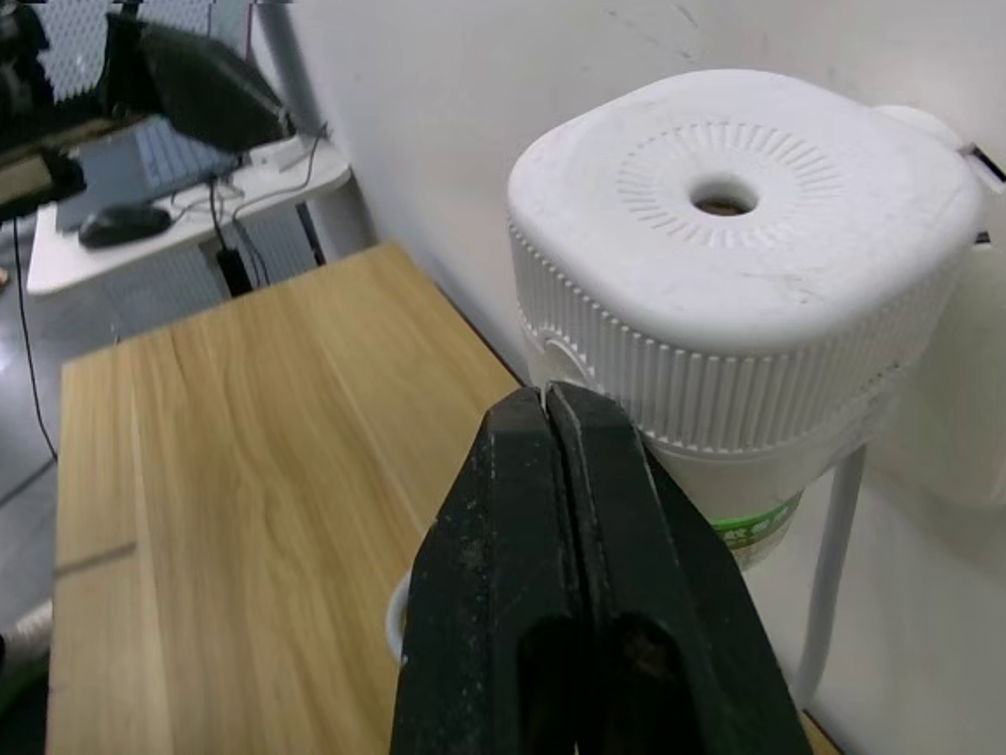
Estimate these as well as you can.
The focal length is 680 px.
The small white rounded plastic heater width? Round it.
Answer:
The span of the small white rounded plastic heater from edge to edge is 6 cm.
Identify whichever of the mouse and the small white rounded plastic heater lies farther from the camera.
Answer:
Checking the mouse against the small white rounded plastic heater, the farther from the camera turns out to be the mouse.
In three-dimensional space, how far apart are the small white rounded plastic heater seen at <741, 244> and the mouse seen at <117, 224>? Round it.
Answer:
From the small white rounded plastic heater seen at <741, 244> to the mouse seen at <117, 224> it is 90 cm.
